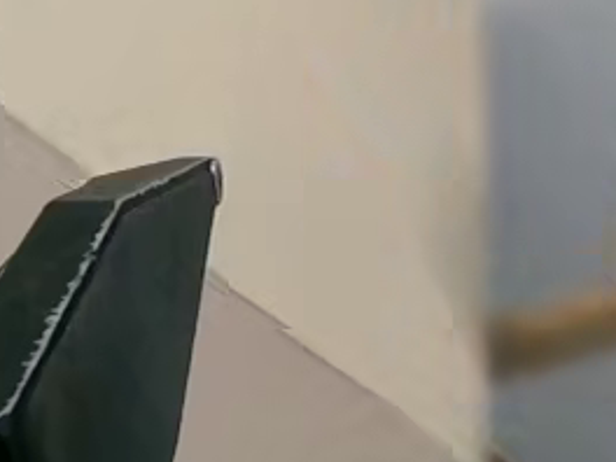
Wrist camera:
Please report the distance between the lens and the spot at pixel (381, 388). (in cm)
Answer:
It's roughly 41.8 cm from the lens.
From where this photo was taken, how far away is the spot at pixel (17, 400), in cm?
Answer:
It's roughly 6.3 cm from the lens.
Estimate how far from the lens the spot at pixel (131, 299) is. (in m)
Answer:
That's 0.079 m.
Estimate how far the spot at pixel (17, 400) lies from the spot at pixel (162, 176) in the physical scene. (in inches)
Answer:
About 1.3 in.
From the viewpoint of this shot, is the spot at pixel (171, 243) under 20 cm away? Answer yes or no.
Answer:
Yes
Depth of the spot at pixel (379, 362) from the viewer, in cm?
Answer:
It's 42.2 cm away.
